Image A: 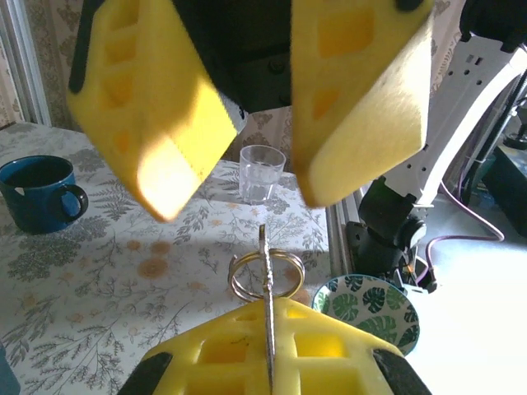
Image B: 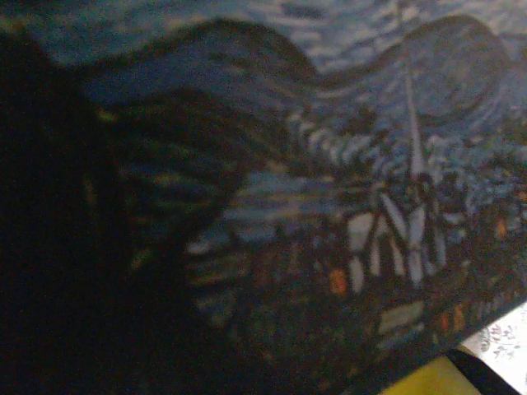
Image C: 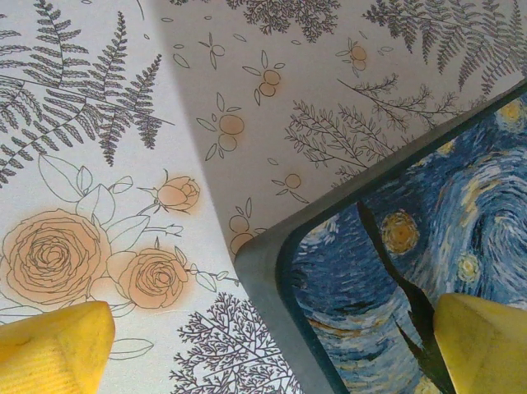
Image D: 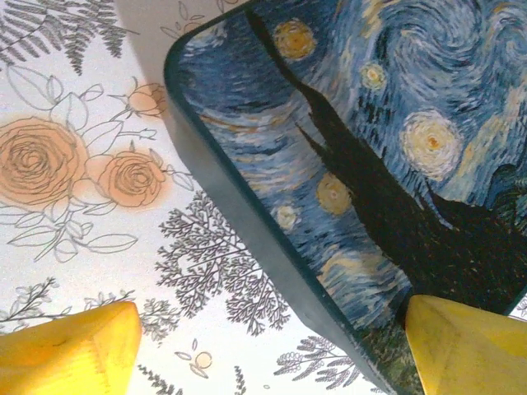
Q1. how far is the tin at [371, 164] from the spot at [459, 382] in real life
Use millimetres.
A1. I'd say 58 mm.

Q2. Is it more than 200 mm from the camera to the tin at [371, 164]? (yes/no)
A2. no

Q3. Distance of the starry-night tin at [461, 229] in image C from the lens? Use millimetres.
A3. Somewhere near 101 mm.

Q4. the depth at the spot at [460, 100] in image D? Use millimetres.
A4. The depth is 109 mm.

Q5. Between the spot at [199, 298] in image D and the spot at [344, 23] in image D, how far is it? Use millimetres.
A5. It's about 127 mm.

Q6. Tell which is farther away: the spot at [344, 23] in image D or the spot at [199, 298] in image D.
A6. The spot at [199, 298] in image D, it's more distant.

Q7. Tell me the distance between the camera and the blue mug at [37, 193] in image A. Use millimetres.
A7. I'd say 415 mm.

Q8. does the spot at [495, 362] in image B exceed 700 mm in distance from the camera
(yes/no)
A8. no

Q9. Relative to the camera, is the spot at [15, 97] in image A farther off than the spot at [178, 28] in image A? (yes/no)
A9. yes

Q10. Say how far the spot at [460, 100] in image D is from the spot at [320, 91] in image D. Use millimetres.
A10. Close to 52 mm.

